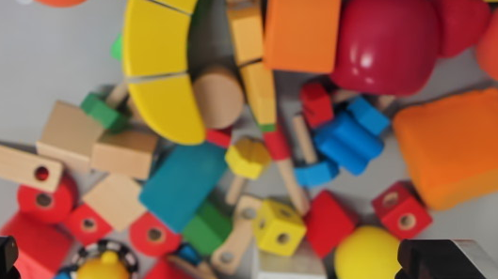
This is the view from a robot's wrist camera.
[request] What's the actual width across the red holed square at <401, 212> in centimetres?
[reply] 3.5 centimeters
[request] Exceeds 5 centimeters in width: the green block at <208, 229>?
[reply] No
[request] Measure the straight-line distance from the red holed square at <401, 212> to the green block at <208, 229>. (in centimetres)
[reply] 16.0 centimeters
